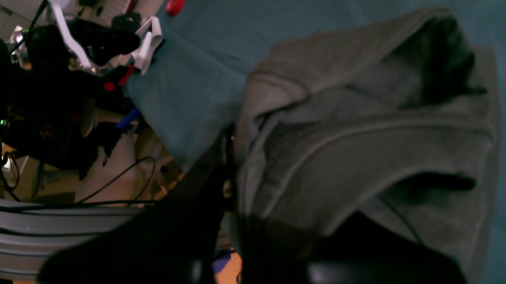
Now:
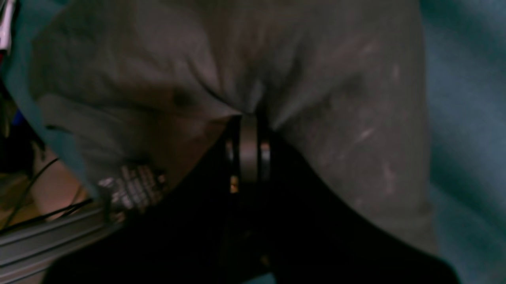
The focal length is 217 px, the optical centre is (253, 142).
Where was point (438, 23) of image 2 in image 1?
out of view
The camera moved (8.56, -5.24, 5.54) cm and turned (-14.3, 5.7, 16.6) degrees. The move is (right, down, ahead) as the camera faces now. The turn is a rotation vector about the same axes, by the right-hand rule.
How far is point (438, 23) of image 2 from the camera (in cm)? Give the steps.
In image 1: out of view, so can't triangulate
Depth ≈ 8.2 cm
